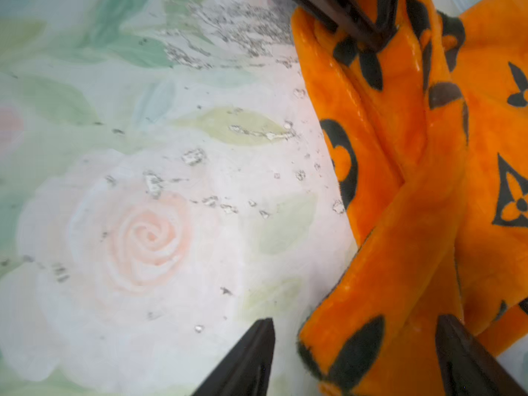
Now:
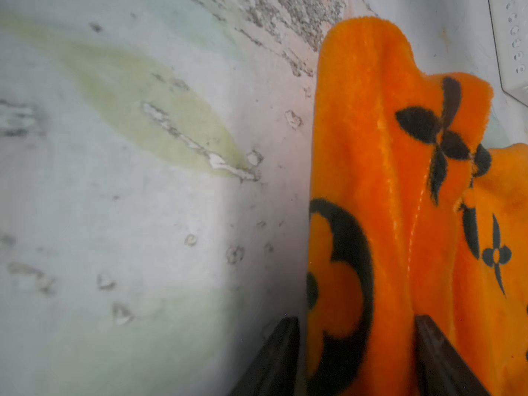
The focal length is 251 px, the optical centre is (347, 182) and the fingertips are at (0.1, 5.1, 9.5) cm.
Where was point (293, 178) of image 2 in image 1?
[314, 124]
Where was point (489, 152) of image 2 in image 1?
[458, 18]
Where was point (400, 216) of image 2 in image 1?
[360, 107]
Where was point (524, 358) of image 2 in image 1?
out of view
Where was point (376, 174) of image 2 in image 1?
[339, 91]
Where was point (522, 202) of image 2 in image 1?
out of view
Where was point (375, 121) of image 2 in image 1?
[328, 64]
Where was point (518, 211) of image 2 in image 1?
out of view
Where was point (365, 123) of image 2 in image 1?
[323, 68]
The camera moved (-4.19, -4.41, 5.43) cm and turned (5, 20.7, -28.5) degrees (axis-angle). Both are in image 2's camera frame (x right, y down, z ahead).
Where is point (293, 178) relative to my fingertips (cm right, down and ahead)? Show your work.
In image 1: (314, 124)
Lens distortion: small
Without the rotation = (314, 124) rotated by (-5, -20.7, 28.5) degrees = (249, 109)
Parallax in y = 109 - 178 = -69 px
Pixels from centre = 109 - 182 = -73 px
Depth = (focal length × move down - pixels from centre × move ahead) / parallax = (251 × (-4.41) - (-73) × 5.43) / (-69) = (-1106.91 - (-396.39)) / (-69) = -710.52 / (-69) = 10.3 cm
Right of the camera = (x - centre x) × depth / focal length = (293 - 347) × 10.3 / 251 = -2.2 cm
Down from the camera = (y - centre y) × depth / focal length = (178 - 182) × 10.3 / 251 = -0.2 cm
From the fingertips = (right, down, depth) - fingertips = (-2.2, -0.2, 10.3) - (0.1, 5.1, 9.5) = (-2.3, -5.3, 0.8) cm
Between the fingers? no
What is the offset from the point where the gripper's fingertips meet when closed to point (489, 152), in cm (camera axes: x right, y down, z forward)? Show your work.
In image 1: (458, 18)
Lens distortion: small
Without the rotation = (458, 18) rotated by (-5, -20.7, 28.5) degrees = (410, 105)
Parallax in x = 410 - 489 = -79 px
Pixels from centre = 410 - 347 = 63 px
Depth = (focal length × move right - pixels from centre × move ahead) / parallax = (251 × (-4.19) - 63 × 5.43) / (-79) = (-1051.69 - 342.09) / (-79) = -1393.78 / (-79) = 17.6 cm
Right of the camera ≈ 9.9 cm
Down from the camera ≈ -1.9 cm
From the fingertips = (right, down, depth) - fingertips = (9.9, -1.9, 17.6) - (0.1, 5.1, 9.5) = (9.8, -7.0, 8.1) cm
Between the fingers? no
